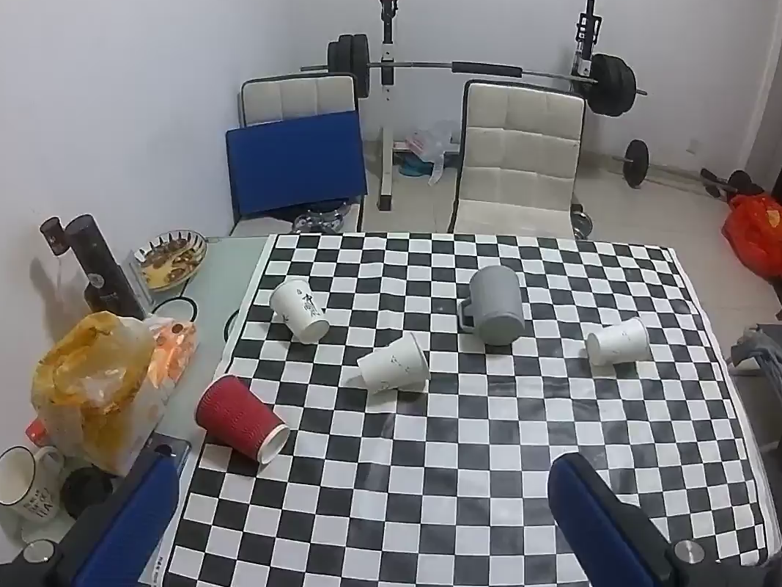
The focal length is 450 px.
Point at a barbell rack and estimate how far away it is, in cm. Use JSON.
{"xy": [476, 69], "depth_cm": 184.6}
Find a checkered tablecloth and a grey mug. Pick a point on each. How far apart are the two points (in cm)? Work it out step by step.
Checkered tablecloth: pixel (468, 486), depth: about 55.9 cm
Grey mug: pixel (495, 307), depth: about 66.5 cm
Offset in the image plane: about 24.9 cm
Depth offset = 66.5 - 55.9 = 10.6 cm
Distance = sqrt(offset in the image plane^2 + depth offset^2) = sqrt(24.9^2 + 10.6^2) = 27.1 cm
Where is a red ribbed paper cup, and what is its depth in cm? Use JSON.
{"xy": [241, 418], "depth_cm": 56.7}
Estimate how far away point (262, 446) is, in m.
0.555
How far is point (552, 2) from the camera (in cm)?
180.6
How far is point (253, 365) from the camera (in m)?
0.711
